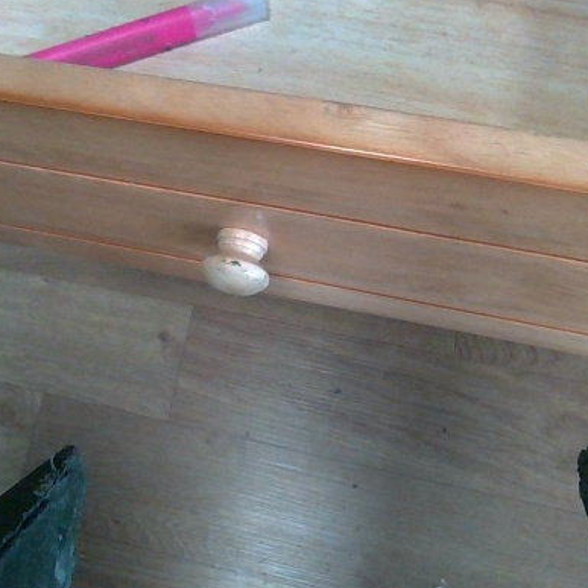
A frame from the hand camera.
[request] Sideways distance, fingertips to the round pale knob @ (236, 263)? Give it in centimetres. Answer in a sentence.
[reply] The lateral move that lines the hand up with the round pale knob @ (236, 263) is 2.0 cm left.
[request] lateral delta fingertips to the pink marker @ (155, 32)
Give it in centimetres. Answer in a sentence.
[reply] The lateral offset of the pink marker @ (155, 32) from the gripper fingertips is 6.1 cm left.
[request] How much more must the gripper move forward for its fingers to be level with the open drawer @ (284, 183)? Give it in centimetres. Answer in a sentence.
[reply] Along the gripper's pointing direction, the open drawer @ (284, 183) lies ahead of the fingertips by 8.8 cm.
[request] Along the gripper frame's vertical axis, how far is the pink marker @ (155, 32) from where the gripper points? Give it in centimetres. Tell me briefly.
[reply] It's 4.9 cm up in the gripper's frame.
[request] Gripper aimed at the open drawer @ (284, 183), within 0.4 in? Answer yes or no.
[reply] No.
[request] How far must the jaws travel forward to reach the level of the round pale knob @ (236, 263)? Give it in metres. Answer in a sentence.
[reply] Measured along the approach axis, the fingertips are short of the round pale knob @ (236, 263) by 0.110 m.
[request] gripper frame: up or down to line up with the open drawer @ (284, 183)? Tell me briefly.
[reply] You'd move up.
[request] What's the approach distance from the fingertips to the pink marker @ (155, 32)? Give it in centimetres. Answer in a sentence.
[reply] The fingertips would draw even with the pink marker @ (155, 32) after a forward move of 22.8 cm.
